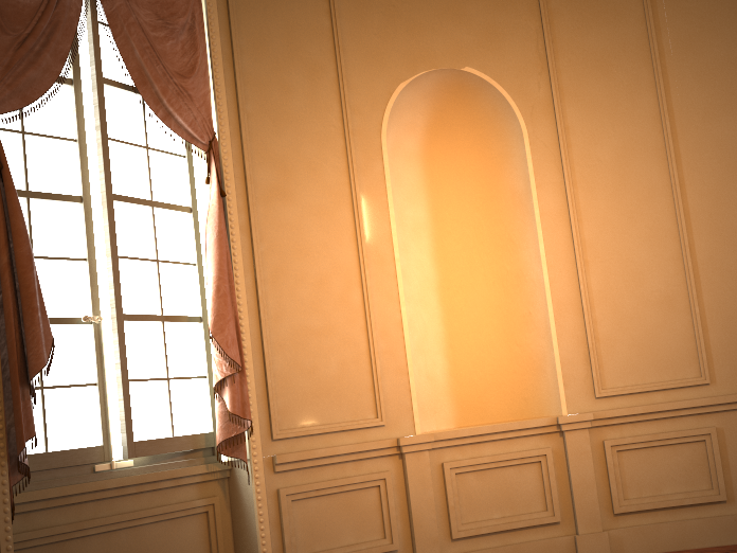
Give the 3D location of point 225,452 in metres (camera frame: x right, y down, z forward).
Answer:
(-0.76, 0.94, 5.08)

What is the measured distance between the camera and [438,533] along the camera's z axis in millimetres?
5442

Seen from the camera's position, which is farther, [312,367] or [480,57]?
[480,57]

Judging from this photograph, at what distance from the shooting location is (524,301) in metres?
6.02

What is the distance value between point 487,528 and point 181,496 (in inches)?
70.1

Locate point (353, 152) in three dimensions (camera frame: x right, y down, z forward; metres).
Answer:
(-0.09, -0.74, 5.67)

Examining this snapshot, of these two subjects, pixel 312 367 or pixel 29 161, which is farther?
pixel 312 367

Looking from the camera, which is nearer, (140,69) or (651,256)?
(140,69)

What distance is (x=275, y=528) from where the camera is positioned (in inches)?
199

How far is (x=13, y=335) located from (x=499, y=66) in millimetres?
3388

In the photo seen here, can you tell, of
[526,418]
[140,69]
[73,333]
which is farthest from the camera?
[526,418]

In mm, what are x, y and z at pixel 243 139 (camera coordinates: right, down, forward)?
(-698, -768, 5361)

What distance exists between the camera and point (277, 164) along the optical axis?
17.9 feet

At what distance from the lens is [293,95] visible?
5.60m

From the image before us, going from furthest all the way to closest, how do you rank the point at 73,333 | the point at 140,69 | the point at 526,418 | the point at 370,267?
the point at 526,418 → the point at 370,267 → the point at 140,69 → the point at 73,333

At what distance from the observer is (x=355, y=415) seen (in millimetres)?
5398

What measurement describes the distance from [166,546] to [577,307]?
2764 millimetres

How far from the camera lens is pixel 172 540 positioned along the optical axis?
4.92m

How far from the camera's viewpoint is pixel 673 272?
5.73 meters

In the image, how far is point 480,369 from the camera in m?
6.13

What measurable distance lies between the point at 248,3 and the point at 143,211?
1.42 metres

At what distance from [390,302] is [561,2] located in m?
2.28

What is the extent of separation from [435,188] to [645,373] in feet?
6.02
